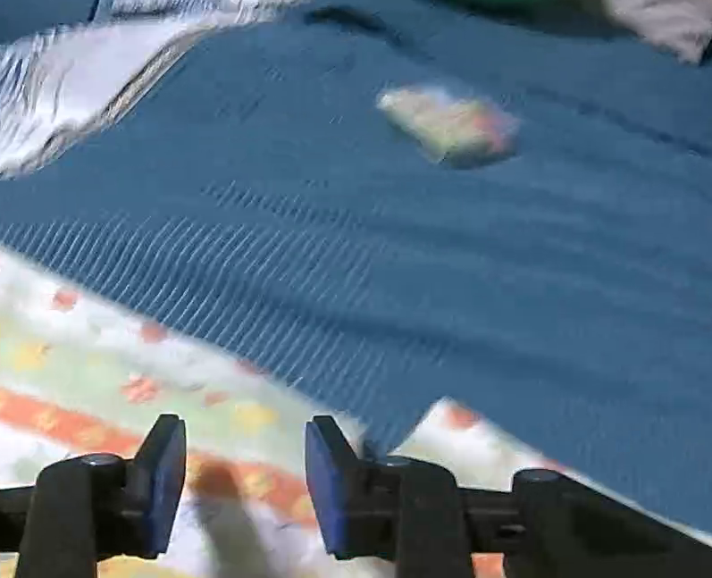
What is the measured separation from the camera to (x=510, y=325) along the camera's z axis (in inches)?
10.13

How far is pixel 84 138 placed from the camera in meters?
0.305

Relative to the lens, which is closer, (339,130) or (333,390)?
(333,390)

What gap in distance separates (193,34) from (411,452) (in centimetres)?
29.6

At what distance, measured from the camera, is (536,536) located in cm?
8.0

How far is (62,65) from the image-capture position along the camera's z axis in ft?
1.103

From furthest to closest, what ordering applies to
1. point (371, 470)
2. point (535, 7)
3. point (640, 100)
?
point (535, 7)
point (640, 100)
point (371, 470)

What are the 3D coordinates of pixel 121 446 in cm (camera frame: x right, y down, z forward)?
(-6.8, 4.7, 18.3)

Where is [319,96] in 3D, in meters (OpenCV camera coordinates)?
(-0.019, -0.112, 0.376)

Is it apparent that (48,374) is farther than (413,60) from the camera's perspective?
No

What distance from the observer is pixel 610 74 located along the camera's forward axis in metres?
0.564

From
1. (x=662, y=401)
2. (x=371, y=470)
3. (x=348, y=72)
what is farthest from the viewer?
(x=348, y=72)

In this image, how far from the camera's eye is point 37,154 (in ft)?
0.944

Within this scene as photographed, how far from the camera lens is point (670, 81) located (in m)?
0.609

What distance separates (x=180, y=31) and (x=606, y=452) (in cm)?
32.8

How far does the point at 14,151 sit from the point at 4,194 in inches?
1.58

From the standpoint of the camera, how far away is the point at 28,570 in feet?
0.201

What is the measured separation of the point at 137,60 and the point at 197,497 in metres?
0.273

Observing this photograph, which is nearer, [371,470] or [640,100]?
[371,470]

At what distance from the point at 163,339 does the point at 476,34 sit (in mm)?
460

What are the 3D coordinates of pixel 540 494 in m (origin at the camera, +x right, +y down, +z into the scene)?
(0.027, 0.029, 0.091)

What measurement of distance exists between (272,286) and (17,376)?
9.9 cm

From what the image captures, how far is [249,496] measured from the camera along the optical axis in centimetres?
17.7
